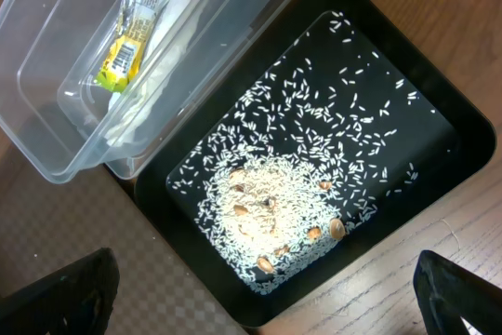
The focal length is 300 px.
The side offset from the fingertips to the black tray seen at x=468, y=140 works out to 16.6 centimeters right.
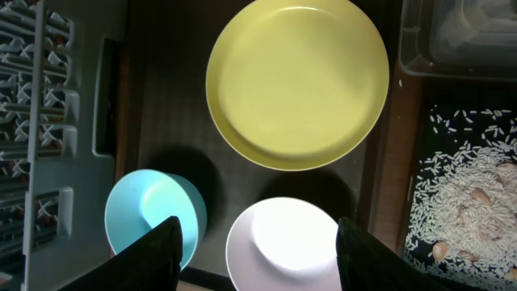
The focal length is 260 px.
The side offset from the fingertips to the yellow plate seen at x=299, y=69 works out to 4.5 centimeters right.
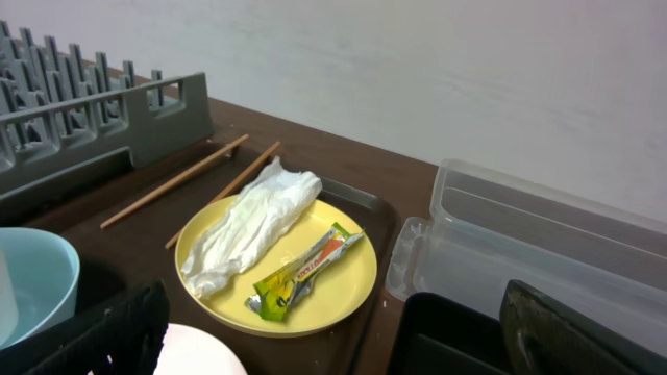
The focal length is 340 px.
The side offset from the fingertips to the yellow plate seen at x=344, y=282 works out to 1.2 centimeters right.
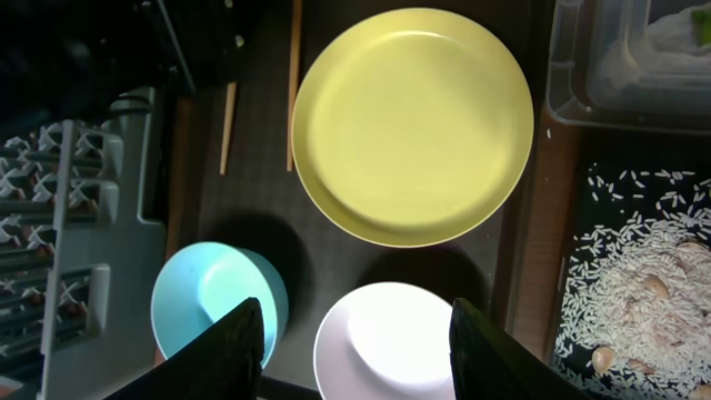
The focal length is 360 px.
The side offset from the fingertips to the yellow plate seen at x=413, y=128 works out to 4.8 centimeters right.
